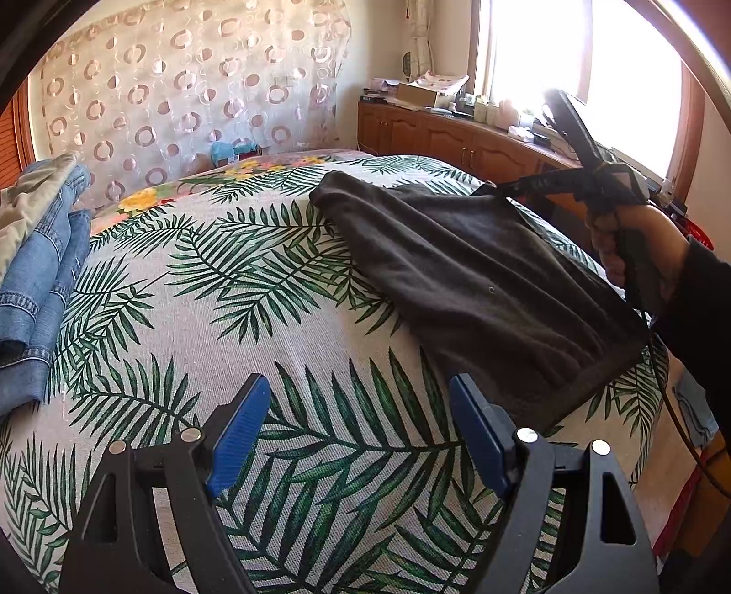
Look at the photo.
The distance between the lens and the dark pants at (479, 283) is 6.5 inches.
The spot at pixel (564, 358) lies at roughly 5.0 inches from the camera.
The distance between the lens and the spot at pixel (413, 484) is 4.0 inches.
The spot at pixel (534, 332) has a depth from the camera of 5.6 inches.
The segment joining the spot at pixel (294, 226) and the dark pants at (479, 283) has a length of 6.1 inches.
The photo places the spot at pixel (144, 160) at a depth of 48.9 inches.
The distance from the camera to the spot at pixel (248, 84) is 50.6 inches.
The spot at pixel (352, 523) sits 3.5 inches from the camera.
